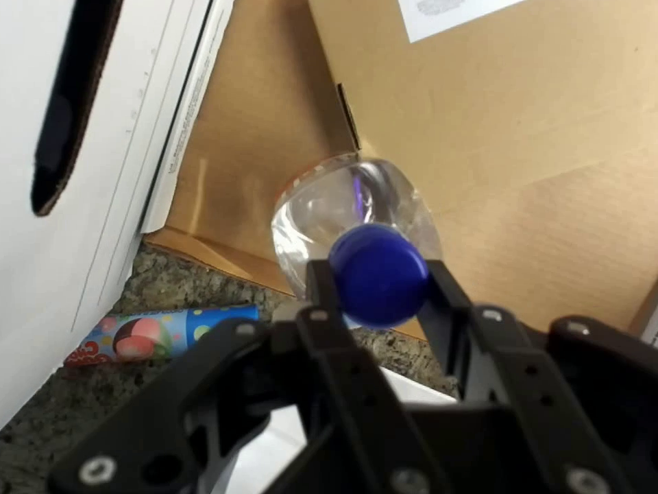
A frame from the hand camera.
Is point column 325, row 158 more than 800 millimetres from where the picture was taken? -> no
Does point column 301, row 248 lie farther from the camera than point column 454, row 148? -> no
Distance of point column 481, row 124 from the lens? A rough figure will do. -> 334 millimetres
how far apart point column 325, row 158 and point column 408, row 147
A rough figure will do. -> 61 millimetres
